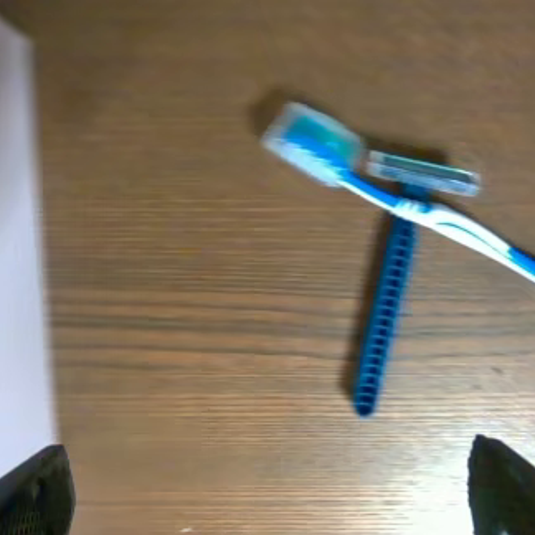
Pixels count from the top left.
how much left or right till im lined up with the toothbrush seen at (299, 147)
Best guess: 2.0cm to the right.

What is the vertical displacement of the toothbrush seen at (299, 147) from the gripper axis in the gripper's frame?
Target offset 2.8cm up.

In the direction the gripper is pointing, how far off is the toothbrush seen at (299, 147)?
15.5cm.

